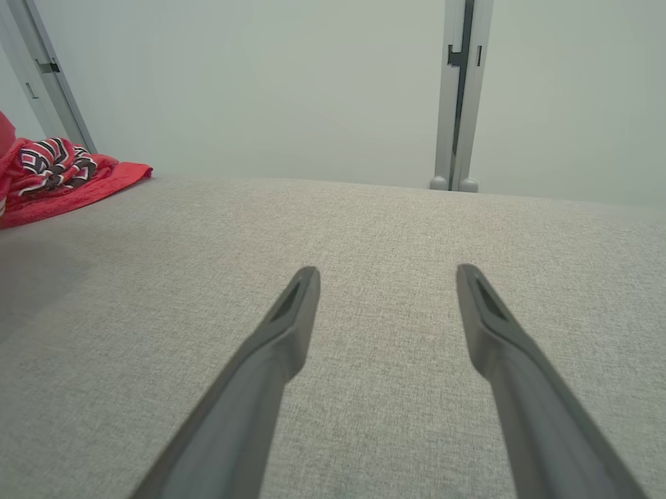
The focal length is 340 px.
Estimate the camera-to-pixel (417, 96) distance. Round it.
27 in
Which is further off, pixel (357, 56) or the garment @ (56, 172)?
pixel (357, 56)
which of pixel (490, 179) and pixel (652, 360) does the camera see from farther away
pixel (490, 179)
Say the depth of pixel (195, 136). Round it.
37 in
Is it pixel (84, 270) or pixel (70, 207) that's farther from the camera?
pixel (70, 207)
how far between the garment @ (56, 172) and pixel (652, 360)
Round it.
23 in
